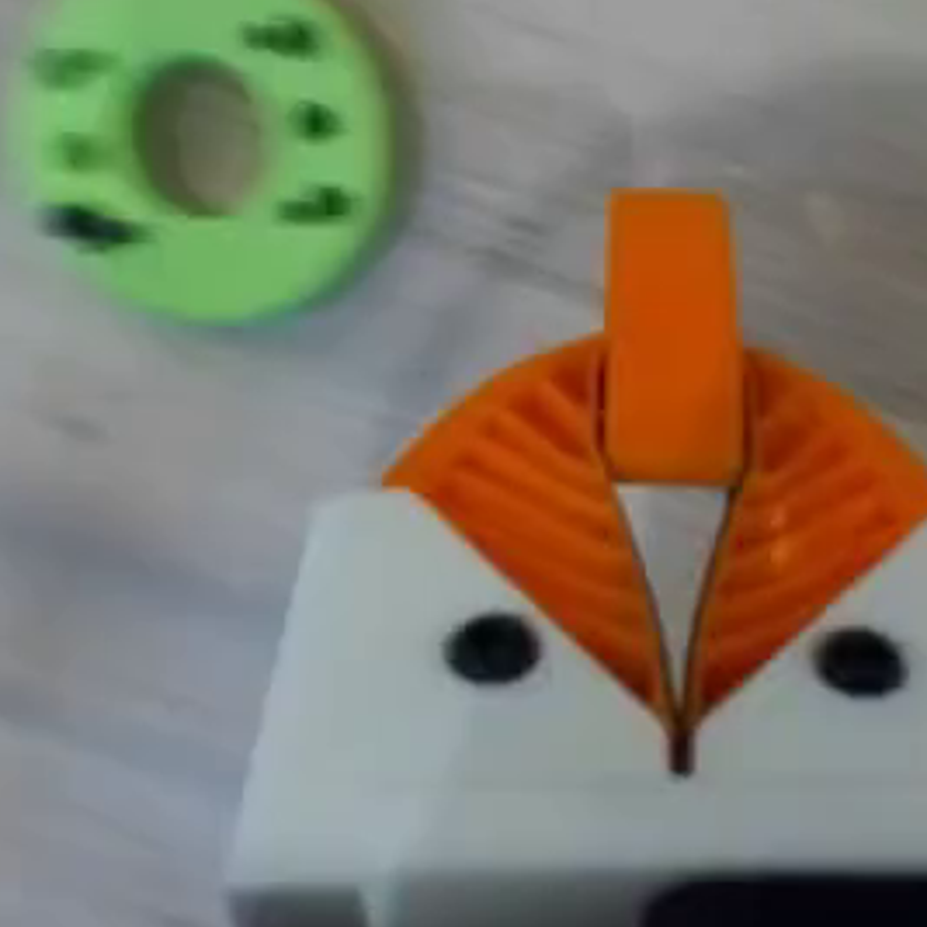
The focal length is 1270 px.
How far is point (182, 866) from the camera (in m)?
0.341
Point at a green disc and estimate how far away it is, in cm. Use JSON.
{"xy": [182, 8], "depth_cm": 29.1}
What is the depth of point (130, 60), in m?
0.294
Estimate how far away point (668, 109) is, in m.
0.311
